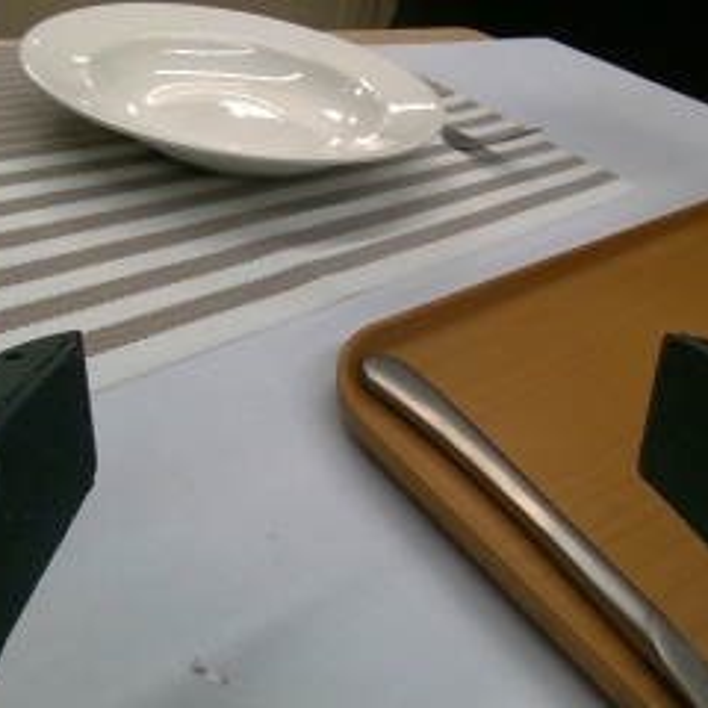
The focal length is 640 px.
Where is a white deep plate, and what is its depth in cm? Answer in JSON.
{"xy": [252, 95], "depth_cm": 38.0}
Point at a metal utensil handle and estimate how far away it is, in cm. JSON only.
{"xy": [399, 384], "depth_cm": 20.2}
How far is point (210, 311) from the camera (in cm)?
23.0
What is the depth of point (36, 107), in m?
0.333
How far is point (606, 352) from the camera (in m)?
0.248
